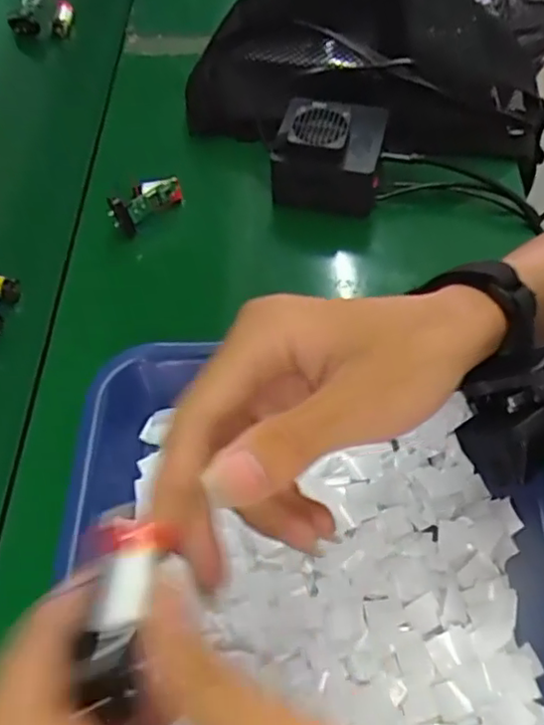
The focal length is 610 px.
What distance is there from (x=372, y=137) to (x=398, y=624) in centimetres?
32.6

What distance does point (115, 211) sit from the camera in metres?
0.45

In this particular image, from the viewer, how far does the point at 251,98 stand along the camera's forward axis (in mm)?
477

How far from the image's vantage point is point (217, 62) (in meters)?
0.49

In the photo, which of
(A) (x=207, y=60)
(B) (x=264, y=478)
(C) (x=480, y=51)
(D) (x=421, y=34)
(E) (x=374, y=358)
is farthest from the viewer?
(C) (x=480, y=51)

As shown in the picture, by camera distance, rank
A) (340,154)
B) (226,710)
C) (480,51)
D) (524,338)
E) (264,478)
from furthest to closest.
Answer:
(480,51) → (340,154) → (524,338) → (264,478) → (226,710)

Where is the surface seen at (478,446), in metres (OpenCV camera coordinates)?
(0.085, 0.034, 0.252)

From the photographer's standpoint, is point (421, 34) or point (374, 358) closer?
point (374, 358)

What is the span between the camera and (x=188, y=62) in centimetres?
56.8

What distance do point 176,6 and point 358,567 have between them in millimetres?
679

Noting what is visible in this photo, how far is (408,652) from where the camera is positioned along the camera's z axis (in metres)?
0.30

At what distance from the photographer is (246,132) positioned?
0.50 metres

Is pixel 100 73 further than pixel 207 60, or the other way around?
pixel 100 73

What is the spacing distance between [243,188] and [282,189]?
0.08 m

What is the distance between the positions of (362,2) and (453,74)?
0.18 metres

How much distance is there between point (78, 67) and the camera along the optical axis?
24.15 inches

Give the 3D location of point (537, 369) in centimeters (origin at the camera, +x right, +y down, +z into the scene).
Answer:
(10.5, 0.3, 24.1)

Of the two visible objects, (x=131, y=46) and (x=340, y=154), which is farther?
(x=131, y=46)

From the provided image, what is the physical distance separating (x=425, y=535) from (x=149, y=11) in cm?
68.8

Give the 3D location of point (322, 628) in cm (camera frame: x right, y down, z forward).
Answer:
(2.5, 13.3, 30.7)

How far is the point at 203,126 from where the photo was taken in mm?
501

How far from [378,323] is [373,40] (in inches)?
16.94

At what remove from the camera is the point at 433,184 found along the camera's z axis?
460mm
